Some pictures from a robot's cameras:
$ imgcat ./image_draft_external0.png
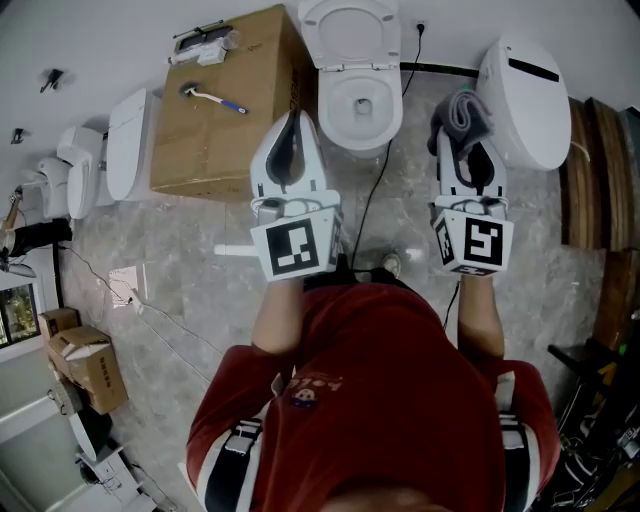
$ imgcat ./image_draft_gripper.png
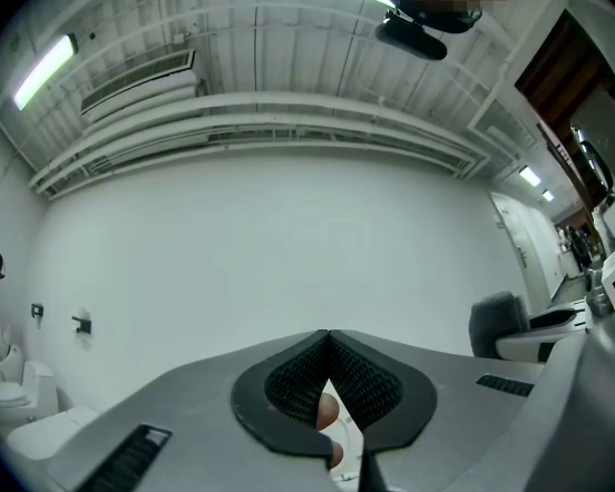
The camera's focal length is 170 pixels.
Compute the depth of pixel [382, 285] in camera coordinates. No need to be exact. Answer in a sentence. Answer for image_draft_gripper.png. It's roughly 0.98m from the lens.
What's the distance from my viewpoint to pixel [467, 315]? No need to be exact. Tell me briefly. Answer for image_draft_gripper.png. Somewhere near 0.92m.
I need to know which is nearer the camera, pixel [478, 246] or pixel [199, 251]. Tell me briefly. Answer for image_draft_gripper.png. Pixel [199, 251], by the look of it.
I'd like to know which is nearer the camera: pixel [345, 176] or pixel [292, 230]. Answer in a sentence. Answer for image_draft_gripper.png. The closer one is pixel [292, 230].
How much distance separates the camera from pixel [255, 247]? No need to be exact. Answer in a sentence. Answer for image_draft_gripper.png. The camera is 1.01m from pixel [255, 247].
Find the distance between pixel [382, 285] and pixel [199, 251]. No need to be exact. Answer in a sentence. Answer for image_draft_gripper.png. I get 1.16m.
